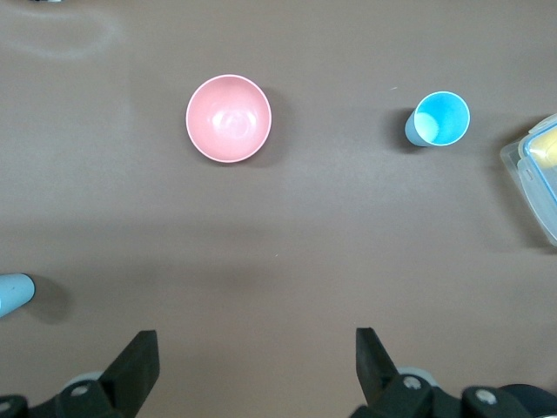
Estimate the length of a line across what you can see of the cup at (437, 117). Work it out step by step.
Real size ≈ 8.3 cm
Endpoints: (437, 91), (437, 145)
Size in pixels = 145 − 91 = 54 px
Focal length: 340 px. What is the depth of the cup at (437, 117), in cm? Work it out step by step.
Depth = focal length × real size ÷ size in pixels = 340 × 8.3 ÷ 54 = 52.3 cm
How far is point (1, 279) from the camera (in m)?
0.560
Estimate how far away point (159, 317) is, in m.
0.598
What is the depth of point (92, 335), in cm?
61.0
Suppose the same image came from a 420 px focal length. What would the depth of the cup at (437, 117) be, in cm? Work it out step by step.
Depth = focal length × real size ÷ size in pixels = 420 × 8.3 ÷ 54 = 64.6 cm
